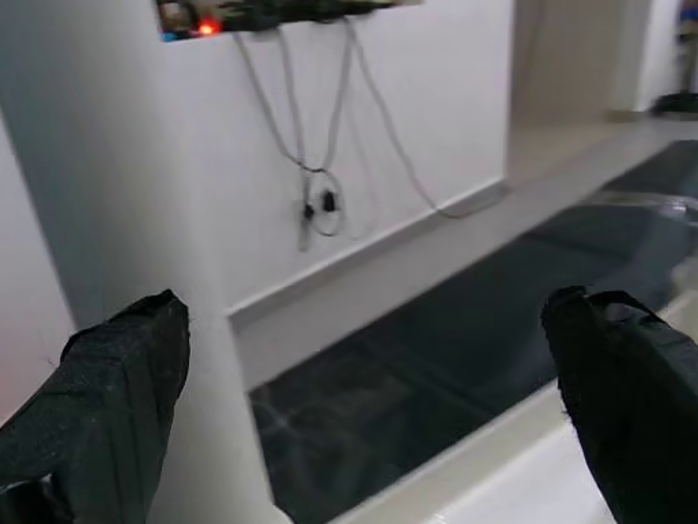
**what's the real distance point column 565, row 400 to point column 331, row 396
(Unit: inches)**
9.6 in

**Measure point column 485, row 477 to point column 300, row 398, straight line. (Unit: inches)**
4.7 in

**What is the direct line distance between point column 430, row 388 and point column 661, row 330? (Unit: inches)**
10.3 in

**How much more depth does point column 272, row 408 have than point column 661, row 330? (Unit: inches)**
9.5 in

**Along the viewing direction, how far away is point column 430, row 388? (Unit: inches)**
13.1 in

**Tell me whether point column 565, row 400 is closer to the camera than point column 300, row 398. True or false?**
true

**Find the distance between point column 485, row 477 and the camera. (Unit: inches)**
9.9 in

